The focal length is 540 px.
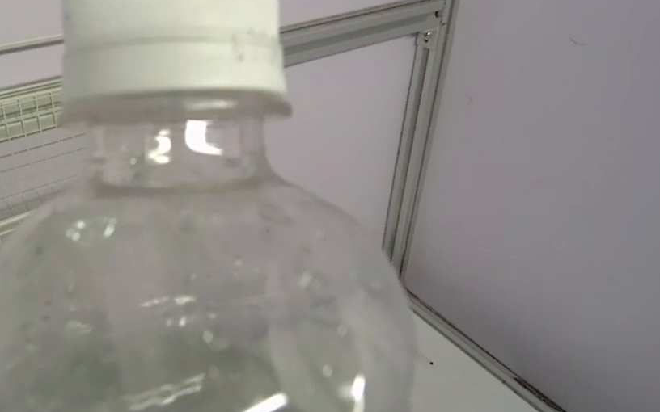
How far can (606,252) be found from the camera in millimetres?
697

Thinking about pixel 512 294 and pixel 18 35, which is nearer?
pixel 18 35

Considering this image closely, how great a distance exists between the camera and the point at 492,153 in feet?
2.475

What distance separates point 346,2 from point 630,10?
26.9 centimetres

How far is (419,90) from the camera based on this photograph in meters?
0.769

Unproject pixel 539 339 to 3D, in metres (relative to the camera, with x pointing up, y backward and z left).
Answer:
(-0.158, -0.797, -0.256)

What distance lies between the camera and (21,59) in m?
0.391

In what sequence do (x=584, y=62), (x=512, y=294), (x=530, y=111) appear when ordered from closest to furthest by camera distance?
(x=584, y=62) < (x=530, y=111) < (x=512, y=294)

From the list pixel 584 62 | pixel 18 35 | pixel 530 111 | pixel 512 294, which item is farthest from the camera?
pixel 512 294

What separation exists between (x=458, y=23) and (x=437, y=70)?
6.1 centimetres

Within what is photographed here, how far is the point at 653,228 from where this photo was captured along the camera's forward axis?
65.5cm

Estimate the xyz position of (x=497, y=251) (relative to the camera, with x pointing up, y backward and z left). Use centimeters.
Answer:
(-5.3, -79.7, -20.8)

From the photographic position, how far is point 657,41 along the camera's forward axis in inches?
23.41

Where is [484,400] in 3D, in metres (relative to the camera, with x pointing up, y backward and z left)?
(-0.219, -0.740, -0.175)

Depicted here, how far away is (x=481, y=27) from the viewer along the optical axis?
0.709 m

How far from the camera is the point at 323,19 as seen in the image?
606 millimetres

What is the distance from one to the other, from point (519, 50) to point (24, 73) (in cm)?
54.4

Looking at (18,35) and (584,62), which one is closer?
(18,35)

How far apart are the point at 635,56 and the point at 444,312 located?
1.403ft

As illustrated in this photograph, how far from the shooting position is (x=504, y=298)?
2.670ft

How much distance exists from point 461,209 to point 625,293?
20.4 cm

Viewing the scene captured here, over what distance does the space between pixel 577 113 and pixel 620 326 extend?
232mm

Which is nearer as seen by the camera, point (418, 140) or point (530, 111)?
point (530, 111)
